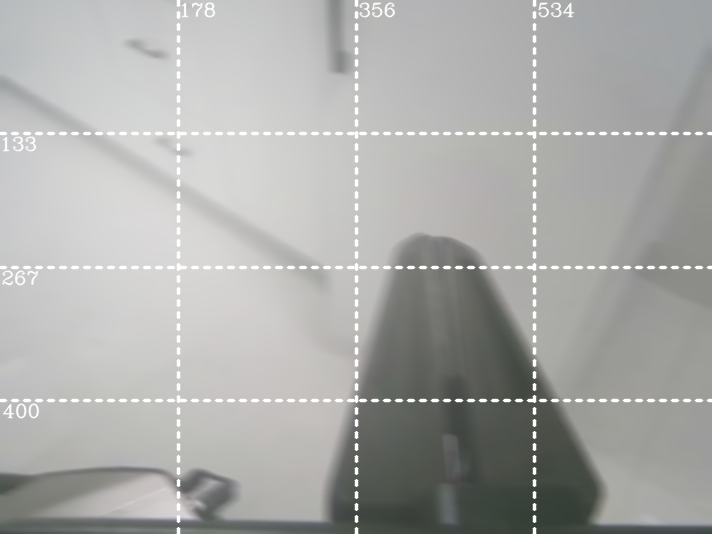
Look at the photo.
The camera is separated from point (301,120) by 0.809 m.
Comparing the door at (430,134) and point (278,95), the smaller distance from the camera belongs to the door at (430,134).
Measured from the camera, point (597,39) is 0.449 m away.
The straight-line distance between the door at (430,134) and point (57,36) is 1.203 m.
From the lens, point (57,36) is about 1.339 m away.
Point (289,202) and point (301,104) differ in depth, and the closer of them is point (301,104).
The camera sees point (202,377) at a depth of 0.938 m.
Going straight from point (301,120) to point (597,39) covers 0.482 m.
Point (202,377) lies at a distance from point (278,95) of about 0.530 m.
